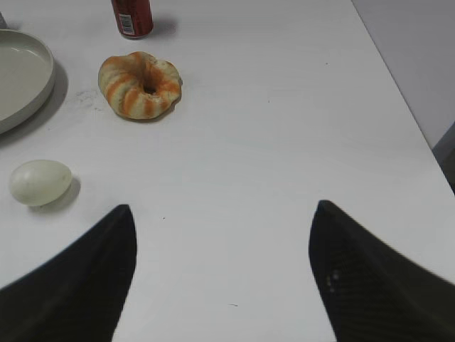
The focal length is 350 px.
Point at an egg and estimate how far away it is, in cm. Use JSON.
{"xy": [40, 182], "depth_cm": 33.2}
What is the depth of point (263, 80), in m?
0.47
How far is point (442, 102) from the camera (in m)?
0.39
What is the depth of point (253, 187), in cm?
37.1
